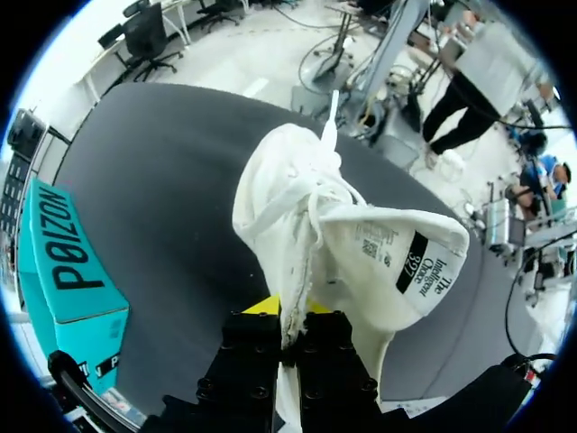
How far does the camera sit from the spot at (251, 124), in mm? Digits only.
266
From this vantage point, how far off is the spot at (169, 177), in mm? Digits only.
245
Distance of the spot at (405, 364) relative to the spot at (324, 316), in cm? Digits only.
27.3
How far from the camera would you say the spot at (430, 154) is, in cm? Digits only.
113.3
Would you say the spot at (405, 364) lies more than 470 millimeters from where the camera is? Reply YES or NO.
NO.
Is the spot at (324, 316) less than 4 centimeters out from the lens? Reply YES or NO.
NO.
